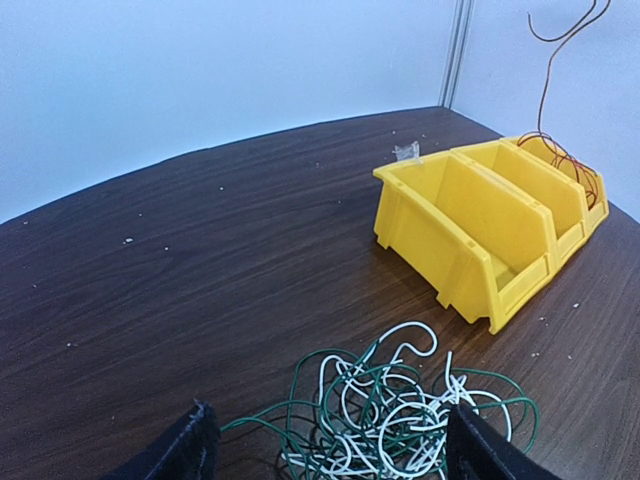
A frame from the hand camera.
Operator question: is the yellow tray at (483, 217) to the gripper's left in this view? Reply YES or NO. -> NO.
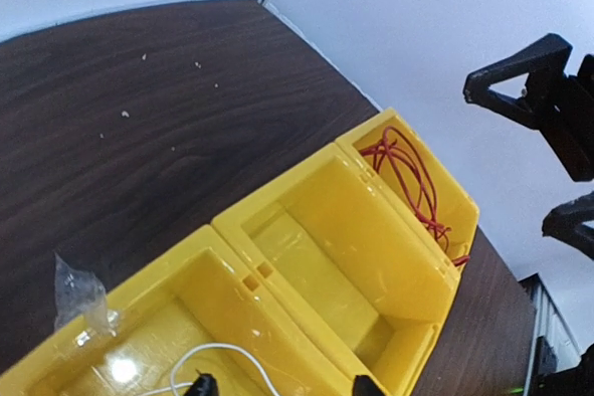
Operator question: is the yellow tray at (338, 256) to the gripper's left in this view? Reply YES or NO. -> NO.
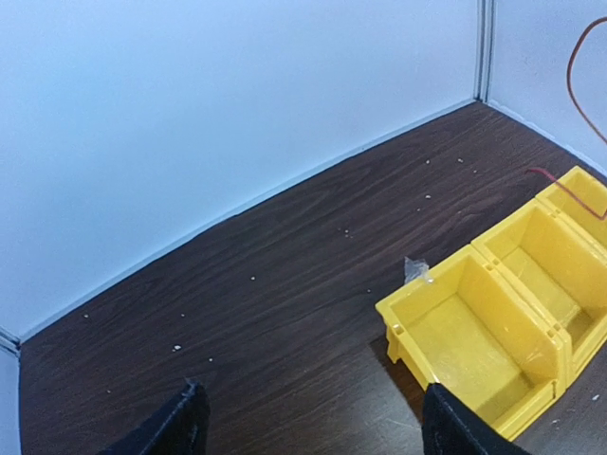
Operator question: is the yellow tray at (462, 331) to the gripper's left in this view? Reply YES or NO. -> NO.
